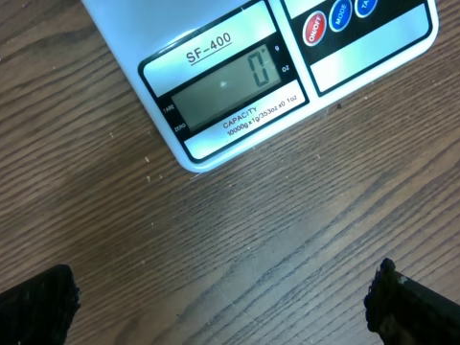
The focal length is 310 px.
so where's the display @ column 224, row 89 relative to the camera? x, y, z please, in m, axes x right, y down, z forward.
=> -0.002, -0.041, 0.151
